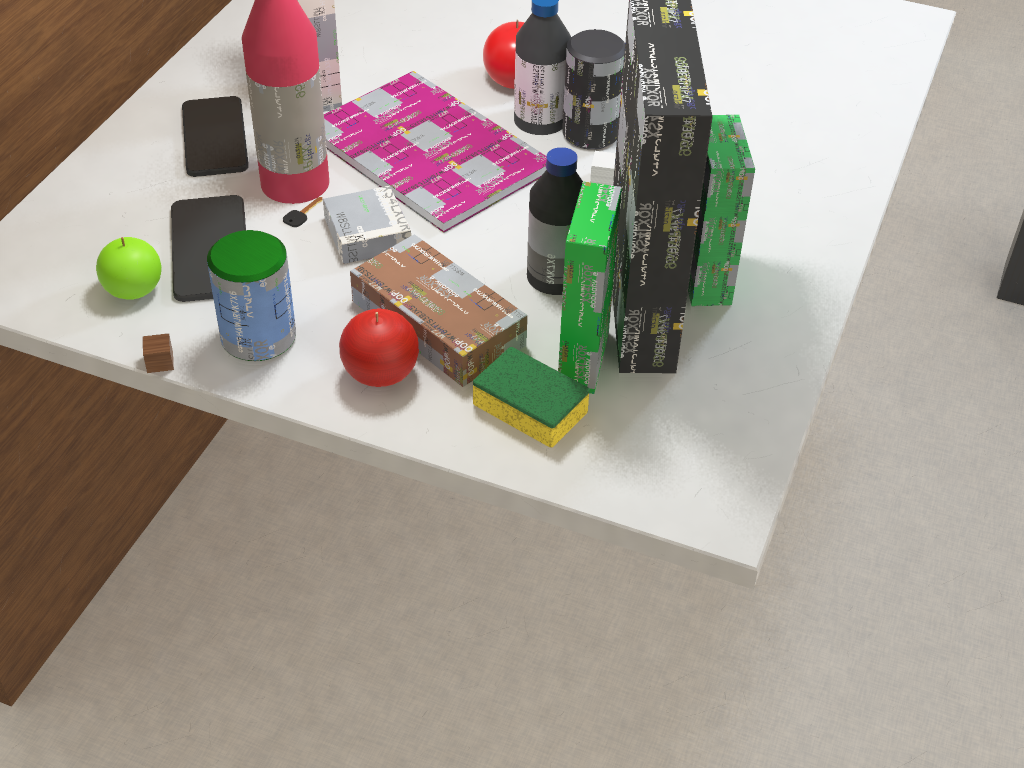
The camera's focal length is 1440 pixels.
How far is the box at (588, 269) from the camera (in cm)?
136.8
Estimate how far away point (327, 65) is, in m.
1.654
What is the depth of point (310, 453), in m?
2.389
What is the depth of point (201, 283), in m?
1.467
